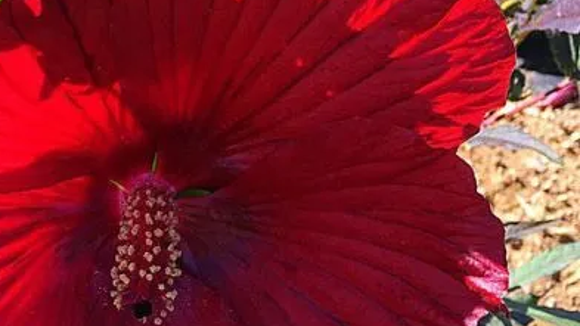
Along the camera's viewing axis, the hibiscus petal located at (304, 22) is 40.1cm out.
